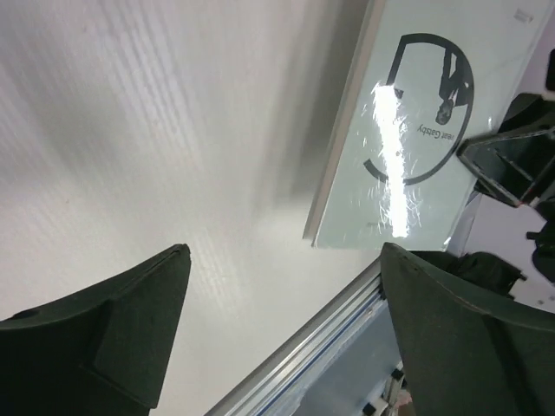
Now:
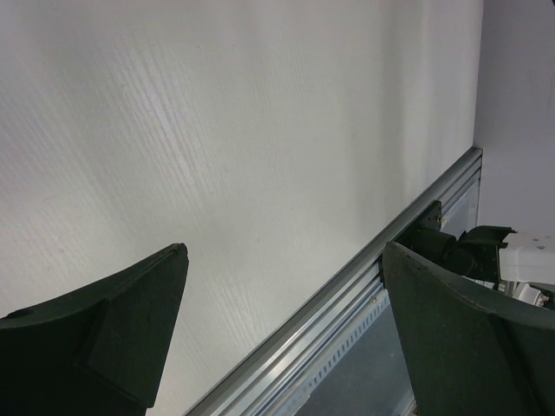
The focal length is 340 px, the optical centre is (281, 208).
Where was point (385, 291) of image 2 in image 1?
[381, 301]
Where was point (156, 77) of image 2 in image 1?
[195, 114]
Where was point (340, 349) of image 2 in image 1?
[331, 358]
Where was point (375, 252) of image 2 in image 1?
[376, 270]
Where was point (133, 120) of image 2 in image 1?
[164, 165]
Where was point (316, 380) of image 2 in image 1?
[306, 389]
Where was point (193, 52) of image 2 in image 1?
[239, 82]
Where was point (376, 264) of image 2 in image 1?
[377, 279]
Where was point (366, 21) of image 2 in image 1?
hidden
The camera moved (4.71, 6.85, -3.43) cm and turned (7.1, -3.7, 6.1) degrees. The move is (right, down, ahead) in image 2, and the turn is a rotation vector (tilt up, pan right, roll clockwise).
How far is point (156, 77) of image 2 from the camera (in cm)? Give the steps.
Same point in image 1: (195, 114)
Lens distortion: small
Without the rotation = (195, 114) rotated by (-7.1, 3.7, -6.1) degrees = (213, 167)
Shift in y = 167 - 77 = 90 px
Pixels from centre = 167 - 208 = -41 px
Depth = (focal length · move down - pixels from centre · move ahead) / shift = (340 · 6.85 - (-41) · (-3.43)) / 90 = (2329 - 140.63) / 90 = 2188.37 / 90 = 24.3 cm
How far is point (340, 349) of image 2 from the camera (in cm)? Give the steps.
Same point in image 1: (331, 358)
Lens distortion: small
Without the rotation = (331, 358) rotated by (-7.1, 3.7, -6.1) degrees = (377, 406)
Shift in y = 406 - 349 = 57 px
Pixels from centre = 406 - 208 = 198 px
Depth = (focal length · move down - pixels from centre · move ahead) / shift = (340 · 6.85 - 198 · (-3.43)) / 57 = (2329 - (-679.14)) / 57 = 3008.14 / 57 = 52.8 cm
